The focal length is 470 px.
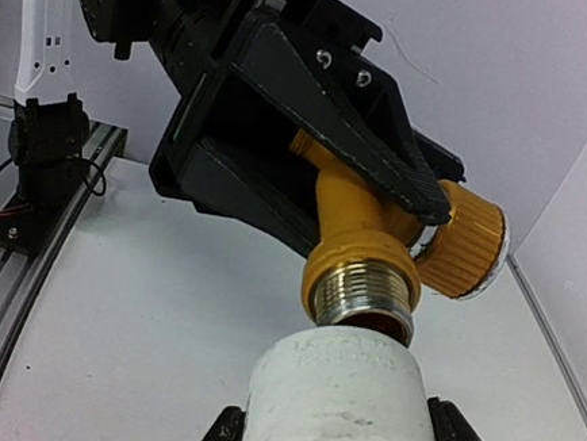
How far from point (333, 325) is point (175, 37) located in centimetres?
16.2

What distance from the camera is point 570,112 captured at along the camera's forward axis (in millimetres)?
684

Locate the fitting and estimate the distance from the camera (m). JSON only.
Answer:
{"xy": [337, 415], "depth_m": 0.077}

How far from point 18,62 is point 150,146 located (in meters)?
0.265

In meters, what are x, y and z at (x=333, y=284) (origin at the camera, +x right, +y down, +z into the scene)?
(0.009, 0.015, 0.105)

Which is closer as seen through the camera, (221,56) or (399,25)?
(221,56)

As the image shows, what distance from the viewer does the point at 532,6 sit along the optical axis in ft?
1.907

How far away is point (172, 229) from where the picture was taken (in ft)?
2.003

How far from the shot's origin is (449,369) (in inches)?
21.65

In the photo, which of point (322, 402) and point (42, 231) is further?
point (42, 231)

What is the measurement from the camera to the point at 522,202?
0.789 metres

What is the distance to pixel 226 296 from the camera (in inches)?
21.51

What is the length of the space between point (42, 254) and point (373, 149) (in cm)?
48.1

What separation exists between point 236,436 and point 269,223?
73mm

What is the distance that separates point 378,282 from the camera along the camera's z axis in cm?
10.2

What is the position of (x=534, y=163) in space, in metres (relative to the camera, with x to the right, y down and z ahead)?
(0.425, -0.098, 0.741)

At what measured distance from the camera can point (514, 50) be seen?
2.051 ft

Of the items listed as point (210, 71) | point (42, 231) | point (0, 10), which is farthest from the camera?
point (0, 10)
